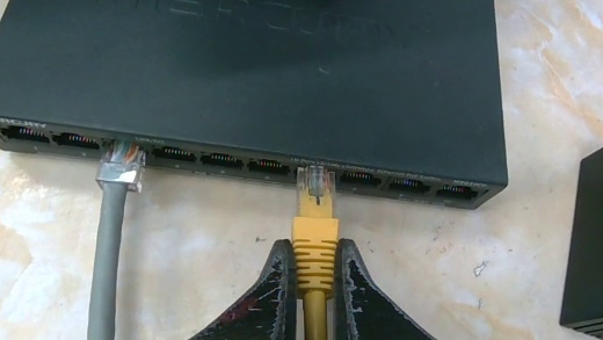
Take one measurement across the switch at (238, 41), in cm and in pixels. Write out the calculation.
True size ≈ 15.5 cm
Edge pixels: (5, 11), (499, 75)
Size in the image = √((499 − 5)² + (75 − 11)²) = 498 px
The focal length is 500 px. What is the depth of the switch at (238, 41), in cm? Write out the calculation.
Distance = focal length × true size ÷ size in the image = 500 × 15.5 ÷ 498 = 15.6 cm
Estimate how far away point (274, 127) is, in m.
0.147
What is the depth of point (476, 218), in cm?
17.9
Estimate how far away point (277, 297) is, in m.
0.099
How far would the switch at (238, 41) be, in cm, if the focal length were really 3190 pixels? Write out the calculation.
Distance = focal length × true size ÷ size in the image = 3190 × 15.5 ÷ 498 = 99.3 cm
